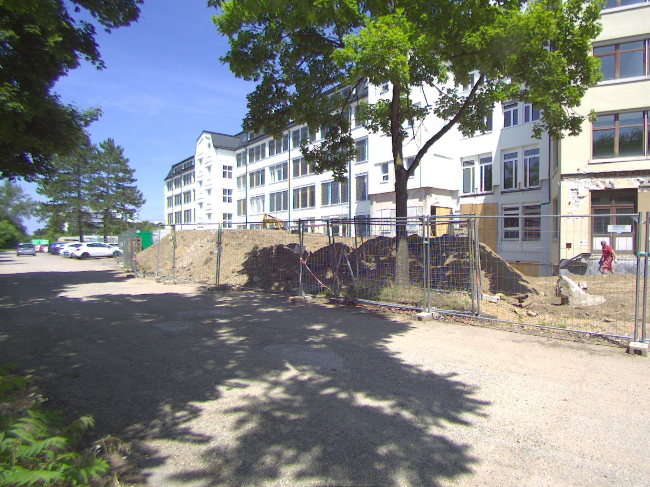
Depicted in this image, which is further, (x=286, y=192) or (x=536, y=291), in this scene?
(x=286, y=192)

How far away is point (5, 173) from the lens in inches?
632

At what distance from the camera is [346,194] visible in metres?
45.9

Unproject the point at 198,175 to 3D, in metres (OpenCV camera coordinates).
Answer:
(-22.51, -11.62, 73.24)

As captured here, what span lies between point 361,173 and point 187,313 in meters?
37.6

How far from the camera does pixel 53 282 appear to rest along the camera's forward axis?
1371 centimetres

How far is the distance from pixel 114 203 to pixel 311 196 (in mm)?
31022

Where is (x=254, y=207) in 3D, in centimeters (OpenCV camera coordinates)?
(-1116, -551, 6507)

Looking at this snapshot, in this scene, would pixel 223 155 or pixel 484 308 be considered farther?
pixel 223 155

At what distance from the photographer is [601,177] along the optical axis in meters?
21.6

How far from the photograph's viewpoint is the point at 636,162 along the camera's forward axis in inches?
818

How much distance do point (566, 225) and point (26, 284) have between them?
987 inches

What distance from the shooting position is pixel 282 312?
27.2ft

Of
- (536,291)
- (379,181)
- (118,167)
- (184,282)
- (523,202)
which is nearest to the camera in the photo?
(536,291)

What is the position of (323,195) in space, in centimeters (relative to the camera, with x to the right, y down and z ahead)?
(-5, -578, 5001)

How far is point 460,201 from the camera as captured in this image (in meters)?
34.0

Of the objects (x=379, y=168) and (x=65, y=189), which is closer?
(x=379, y=168)

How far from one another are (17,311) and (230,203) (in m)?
63.2

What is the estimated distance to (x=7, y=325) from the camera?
6.92 m

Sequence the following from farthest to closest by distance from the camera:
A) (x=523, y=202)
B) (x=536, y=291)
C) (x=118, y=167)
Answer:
(x=118, y=167), (x=523, y=202), (x=536, y=291)

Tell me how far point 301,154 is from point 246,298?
5.68 metres

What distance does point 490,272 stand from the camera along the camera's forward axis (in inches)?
502

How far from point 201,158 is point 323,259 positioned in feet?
209
